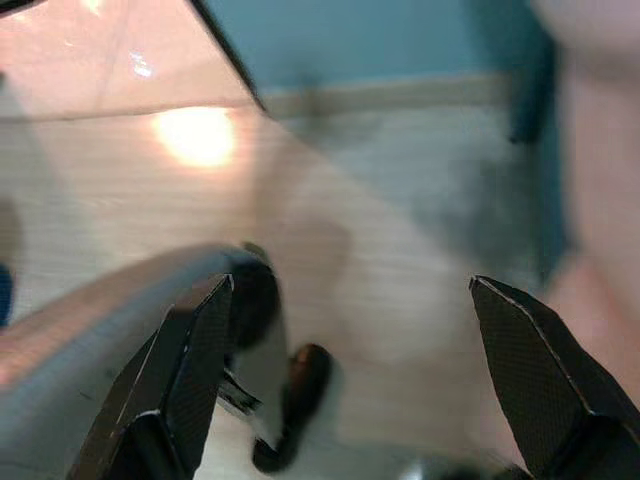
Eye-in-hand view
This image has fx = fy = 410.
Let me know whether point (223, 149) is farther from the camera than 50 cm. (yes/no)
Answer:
yes
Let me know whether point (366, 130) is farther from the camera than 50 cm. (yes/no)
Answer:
yes
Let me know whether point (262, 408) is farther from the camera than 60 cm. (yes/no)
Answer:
no
